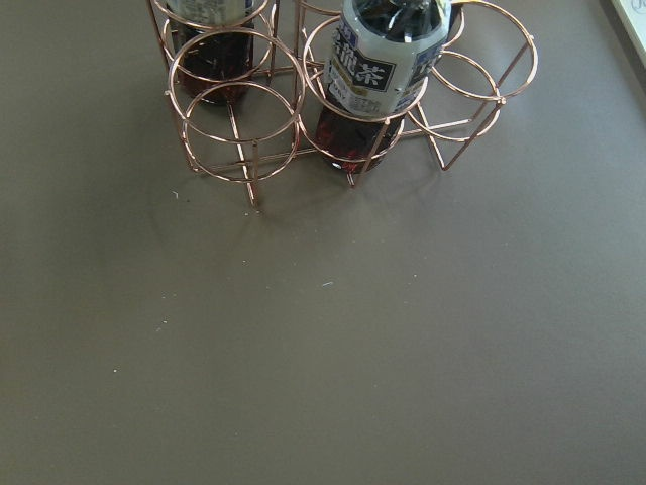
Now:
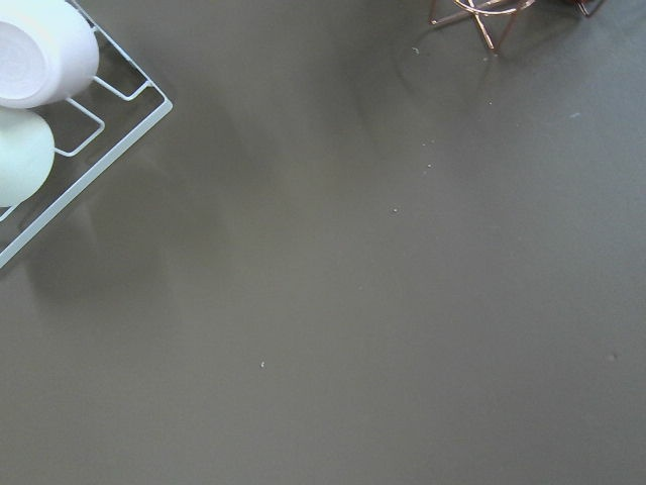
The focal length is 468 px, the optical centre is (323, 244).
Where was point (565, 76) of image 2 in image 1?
[324, 242]
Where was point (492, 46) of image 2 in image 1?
[254, 202]
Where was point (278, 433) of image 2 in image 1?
out of view
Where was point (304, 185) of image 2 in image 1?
[12, 330]
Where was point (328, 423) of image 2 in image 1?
out of view
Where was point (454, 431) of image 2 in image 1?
out of view
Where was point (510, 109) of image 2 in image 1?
[263, 270]
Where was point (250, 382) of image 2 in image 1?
out of view
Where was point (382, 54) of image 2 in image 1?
[138, 192]
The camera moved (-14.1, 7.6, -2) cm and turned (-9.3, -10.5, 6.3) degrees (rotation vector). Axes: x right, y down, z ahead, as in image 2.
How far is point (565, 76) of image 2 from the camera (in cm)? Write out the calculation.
Match in image 1: (324, 242)
Lens distortion: small
With the camera's turn undone = (324, 242) rotated by (9.3, 10.5, -6.3) degrees = (407, 160)
Disparity in x = 407 - 565 = -158 px
Pixels from centre = 407 - 323 = 84 px
Depth = (focal length · move right - pixels from centre · move ahead) / disparity = (468 · (-14.1) - 84 · (-2)) / (-158) = (-6598.8 - (-168)) / (-158) = -6430.8 / (-158) = 40.7 cm
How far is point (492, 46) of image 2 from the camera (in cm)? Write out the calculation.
Match in image 1: (254, 202)
Lens distortion: small
With the camera's turn undone = (254, 202) rotated by (9.3, 10.5, -6.3) degrees = (331, 128)
Disparity in x = 331 - 492 = -161 px
Pixels from centre = 331 - 323 = 8 px
Depth = (focal length · move right - pixels from centre · move ahead) / disparity = (468 · (-14.1) - 8 · (-2)) / (-161) = (-6598.8 - (-16)) / (-161) = -6582.8 / (-161) = 40.9 cm
